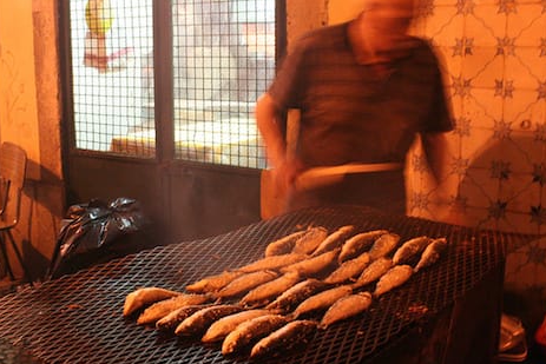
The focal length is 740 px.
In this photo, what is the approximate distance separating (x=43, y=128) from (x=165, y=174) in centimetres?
149

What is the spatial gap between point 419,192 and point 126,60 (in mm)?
2807

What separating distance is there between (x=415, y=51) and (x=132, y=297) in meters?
2.07

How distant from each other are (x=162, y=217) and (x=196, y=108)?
0.95m

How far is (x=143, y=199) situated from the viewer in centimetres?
607

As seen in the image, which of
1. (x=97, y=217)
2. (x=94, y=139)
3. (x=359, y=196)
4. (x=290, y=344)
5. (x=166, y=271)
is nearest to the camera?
(x=290, y=344)

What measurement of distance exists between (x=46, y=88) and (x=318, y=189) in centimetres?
355

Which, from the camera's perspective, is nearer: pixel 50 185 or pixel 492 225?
pixel 492 225

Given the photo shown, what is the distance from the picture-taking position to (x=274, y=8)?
506cm

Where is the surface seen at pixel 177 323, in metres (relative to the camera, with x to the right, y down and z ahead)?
(-0.31, 0.45, 2.37)

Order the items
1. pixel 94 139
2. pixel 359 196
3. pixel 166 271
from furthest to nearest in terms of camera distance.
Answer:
pixel 94 139
pixel 359 196
pixel 166 271

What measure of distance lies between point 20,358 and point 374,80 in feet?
10.5

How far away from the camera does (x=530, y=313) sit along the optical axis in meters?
4.26

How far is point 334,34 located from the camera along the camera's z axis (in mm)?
3851

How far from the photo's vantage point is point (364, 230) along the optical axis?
11.6 feet

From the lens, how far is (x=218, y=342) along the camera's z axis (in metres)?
2.30

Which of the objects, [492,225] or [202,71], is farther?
[202,71]

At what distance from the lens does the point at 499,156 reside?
4.19m

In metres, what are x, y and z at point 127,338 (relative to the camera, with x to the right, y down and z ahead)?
(-0.46, 0.49, 2.32)

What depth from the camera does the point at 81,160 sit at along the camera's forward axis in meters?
6.49

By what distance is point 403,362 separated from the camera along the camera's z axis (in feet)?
8.72

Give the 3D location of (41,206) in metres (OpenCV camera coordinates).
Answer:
(-2.14, 0.23, 6.75)

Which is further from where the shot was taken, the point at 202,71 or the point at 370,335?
the point at 202,71
